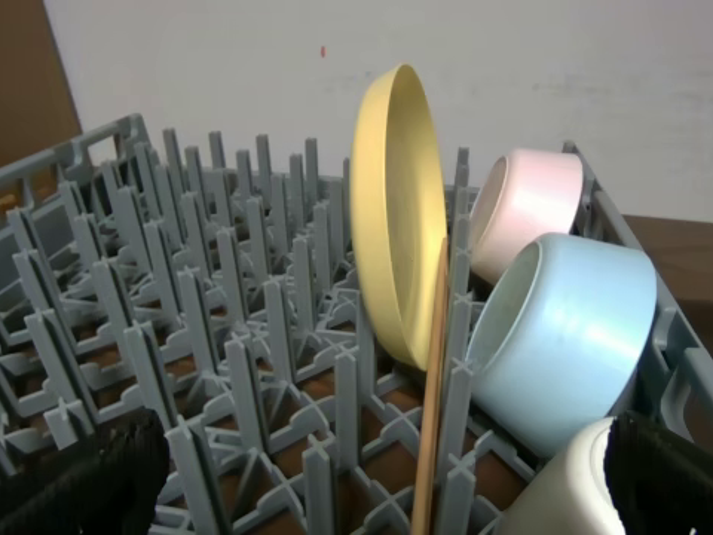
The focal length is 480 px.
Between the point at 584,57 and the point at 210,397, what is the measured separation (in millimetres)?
488

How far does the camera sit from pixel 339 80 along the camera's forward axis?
0.566m

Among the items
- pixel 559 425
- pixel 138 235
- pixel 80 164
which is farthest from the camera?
pixel 80 164

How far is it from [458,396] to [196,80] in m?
0.538

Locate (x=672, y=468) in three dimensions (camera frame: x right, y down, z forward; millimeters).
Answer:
(49, 32, 72)

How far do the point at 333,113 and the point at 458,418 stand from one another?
44.6 centimetres

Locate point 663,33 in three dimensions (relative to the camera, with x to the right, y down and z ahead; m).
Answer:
(0.310, -0.237, 0.468)

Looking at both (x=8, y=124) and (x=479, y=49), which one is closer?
(x=479, y=49)

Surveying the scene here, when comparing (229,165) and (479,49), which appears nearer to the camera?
(479,49)

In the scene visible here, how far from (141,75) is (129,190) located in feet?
0.847

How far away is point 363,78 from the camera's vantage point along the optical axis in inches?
21.98

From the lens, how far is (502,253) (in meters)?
0.334

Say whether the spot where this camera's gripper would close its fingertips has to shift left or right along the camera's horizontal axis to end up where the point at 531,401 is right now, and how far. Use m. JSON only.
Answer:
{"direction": "right", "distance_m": 0.075}

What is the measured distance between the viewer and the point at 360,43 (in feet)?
1.773

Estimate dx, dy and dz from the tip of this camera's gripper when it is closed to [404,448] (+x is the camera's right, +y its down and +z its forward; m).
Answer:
(0.024, 0.071, 0.184)

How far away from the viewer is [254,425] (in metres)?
0.261

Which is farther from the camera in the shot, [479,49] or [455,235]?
[479,49]

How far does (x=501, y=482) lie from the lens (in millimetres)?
259

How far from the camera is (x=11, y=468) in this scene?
23.5cm

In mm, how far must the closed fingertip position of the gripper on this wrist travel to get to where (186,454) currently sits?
127

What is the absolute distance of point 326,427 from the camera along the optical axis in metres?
0.281

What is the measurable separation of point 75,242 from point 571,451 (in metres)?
0.463

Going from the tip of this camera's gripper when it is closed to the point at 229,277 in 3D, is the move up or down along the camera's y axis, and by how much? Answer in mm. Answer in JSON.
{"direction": "up", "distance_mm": 27}

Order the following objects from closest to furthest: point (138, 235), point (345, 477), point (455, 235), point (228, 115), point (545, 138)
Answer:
point (345, 477) → point (455, 235) → point (138, 235) → point (545, 138) → point (228, 115)

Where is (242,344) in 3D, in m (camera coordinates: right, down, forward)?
(-0.054, 0.037, 0.235)

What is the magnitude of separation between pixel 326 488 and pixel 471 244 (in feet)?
0.742

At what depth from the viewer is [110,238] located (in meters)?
0.483
